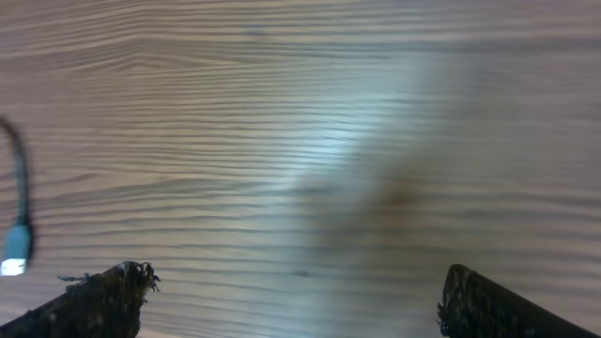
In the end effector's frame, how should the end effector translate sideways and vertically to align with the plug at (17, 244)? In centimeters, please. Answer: 24.2 centimeters to the left, then 9.7 centimeters down
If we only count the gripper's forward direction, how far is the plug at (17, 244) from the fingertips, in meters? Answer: 0.135 meters
